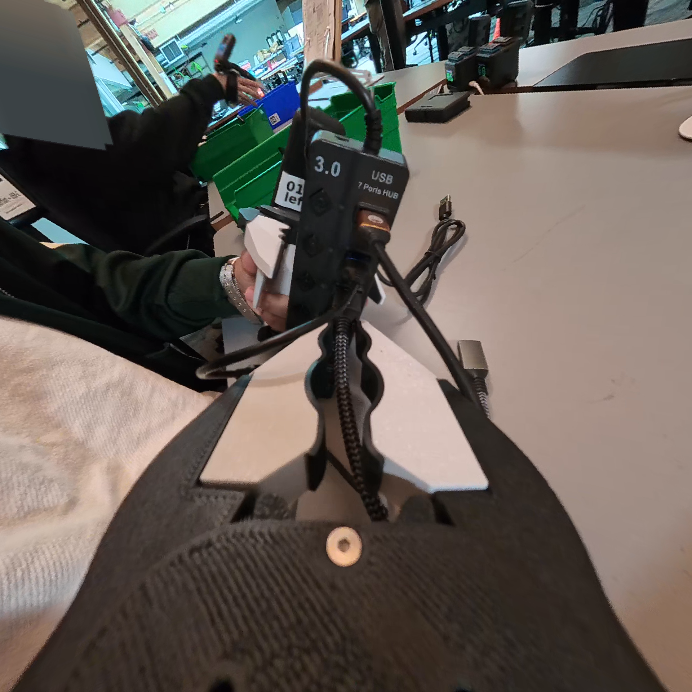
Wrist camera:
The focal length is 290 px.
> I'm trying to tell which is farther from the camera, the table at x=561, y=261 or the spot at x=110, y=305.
spot at x=110, y=305
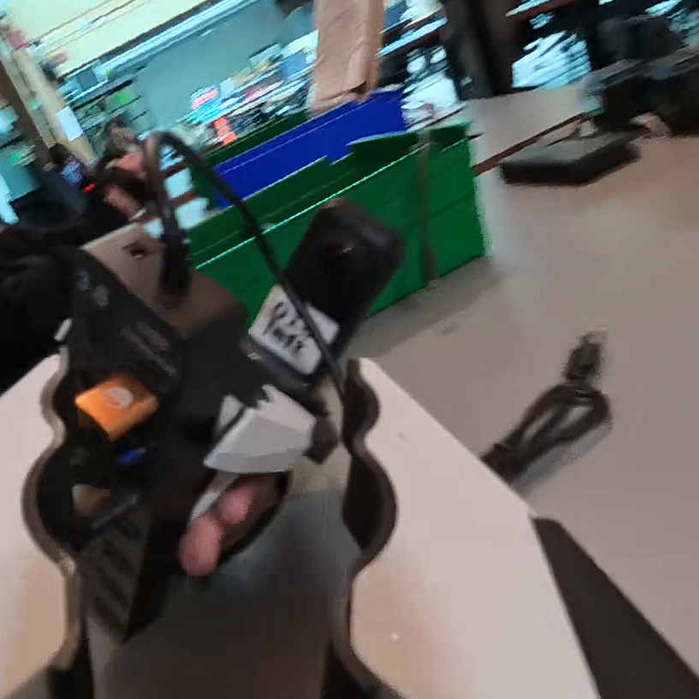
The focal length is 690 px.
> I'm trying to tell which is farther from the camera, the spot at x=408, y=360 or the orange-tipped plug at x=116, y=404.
spot at x=408, y=360
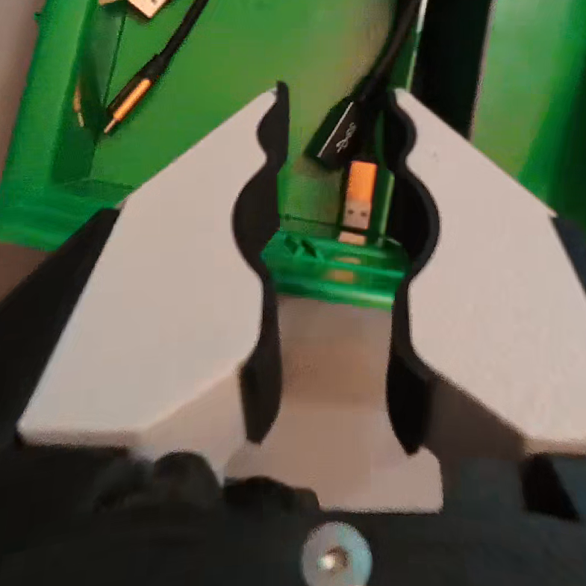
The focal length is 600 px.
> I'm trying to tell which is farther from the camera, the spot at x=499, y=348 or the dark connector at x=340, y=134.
dark connector at x=340, y=134
